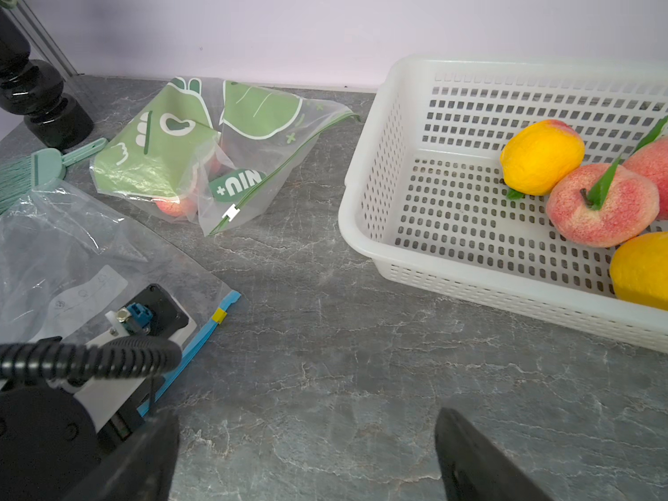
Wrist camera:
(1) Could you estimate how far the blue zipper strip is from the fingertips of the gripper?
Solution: 252 mm
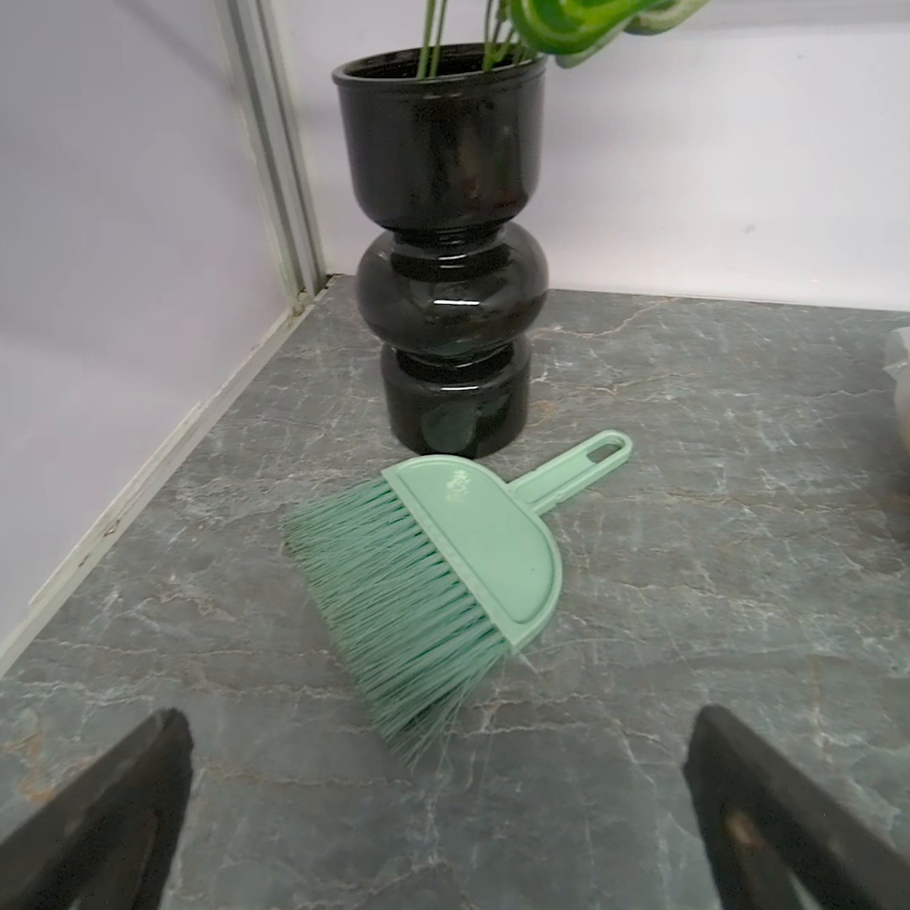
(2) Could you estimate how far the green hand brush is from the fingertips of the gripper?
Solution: 160 mm
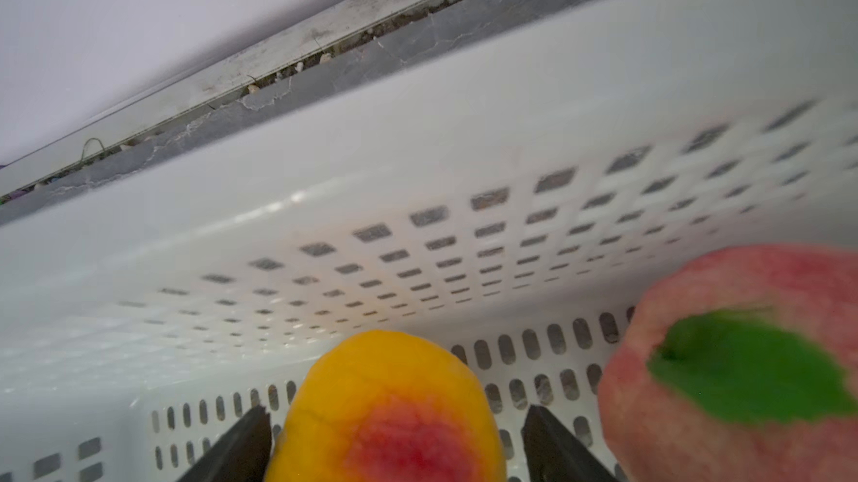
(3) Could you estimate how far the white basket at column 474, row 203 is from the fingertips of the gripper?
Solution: 72 mm
